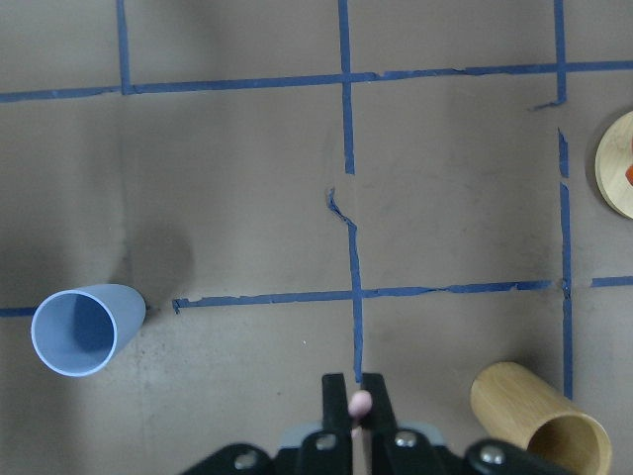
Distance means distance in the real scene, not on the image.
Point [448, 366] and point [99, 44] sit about 524 mm from each other.
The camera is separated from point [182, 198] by 505 mm.
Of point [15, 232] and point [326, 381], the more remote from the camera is point [15, 232].
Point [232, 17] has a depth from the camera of 492 mm.
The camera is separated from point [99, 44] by 493 mm.
